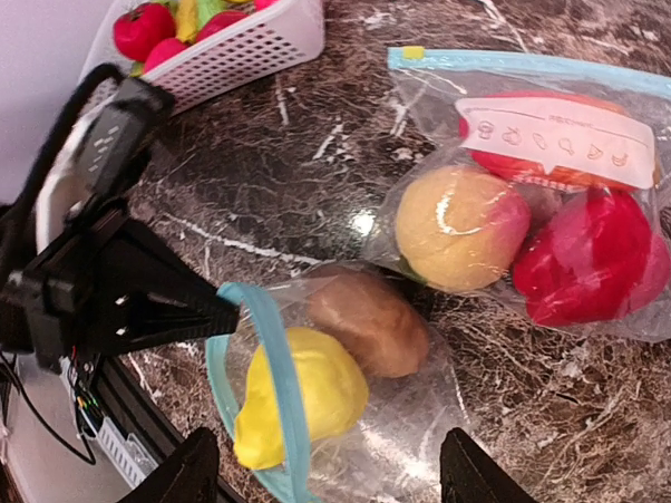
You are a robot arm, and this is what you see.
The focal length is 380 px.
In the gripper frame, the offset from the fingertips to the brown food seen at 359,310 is 17 millimetres right, 35 millimetres down and 121 millimetres forward.
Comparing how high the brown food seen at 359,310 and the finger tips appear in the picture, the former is higher.
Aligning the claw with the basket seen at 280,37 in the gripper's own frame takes 44 millimetres left and 133 millimetres up.
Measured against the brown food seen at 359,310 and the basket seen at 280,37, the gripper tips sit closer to the brown food.
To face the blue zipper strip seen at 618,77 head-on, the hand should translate 172 millimetres right and 112 millimetres up.
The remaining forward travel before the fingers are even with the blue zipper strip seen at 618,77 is 134 millimetres.
